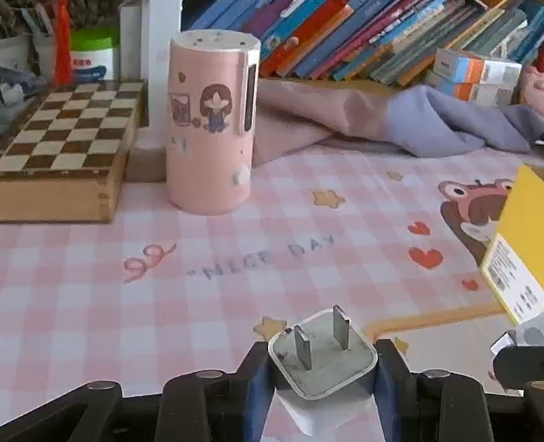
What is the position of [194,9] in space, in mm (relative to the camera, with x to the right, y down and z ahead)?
(-117, -304, 670)

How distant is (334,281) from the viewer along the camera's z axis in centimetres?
42.4

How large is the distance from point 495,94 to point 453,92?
8.4cm

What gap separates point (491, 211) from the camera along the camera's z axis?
54.8 centimetres

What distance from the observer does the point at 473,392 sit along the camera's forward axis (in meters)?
0.09

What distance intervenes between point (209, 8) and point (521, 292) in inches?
21.65

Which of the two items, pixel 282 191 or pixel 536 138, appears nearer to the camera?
pixel 282 191

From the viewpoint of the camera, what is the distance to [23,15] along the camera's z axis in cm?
67.7

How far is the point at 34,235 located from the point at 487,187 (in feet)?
1.75

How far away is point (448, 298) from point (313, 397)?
32.6cm

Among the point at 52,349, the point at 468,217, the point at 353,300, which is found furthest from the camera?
the point at 468,217

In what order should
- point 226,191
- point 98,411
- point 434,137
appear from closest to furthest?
point 98,411, point 226,191, point 434,137

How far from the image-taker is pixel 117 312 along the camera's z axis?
1.214 feet

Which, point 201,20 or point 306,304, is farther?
point 201,20

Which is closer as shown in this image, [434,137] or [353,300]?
[353,300]

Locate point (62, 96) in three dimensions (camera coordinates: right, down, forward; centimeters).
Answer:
(-28.2, -16.5, 60.7)

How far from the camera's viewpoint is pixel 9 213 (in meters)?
0.44

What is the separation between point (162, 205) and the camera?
496mm

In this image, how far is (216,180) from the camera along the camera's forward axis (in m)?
0.47

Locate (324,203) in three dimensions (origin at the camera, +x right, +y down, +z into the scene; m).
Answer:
(0.056, -0.018, 0.525)

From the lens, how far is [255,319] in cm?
37.8

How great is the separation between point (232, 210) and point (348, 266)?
133 millimetres

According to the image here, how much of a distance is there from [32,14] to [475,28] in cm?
71.7
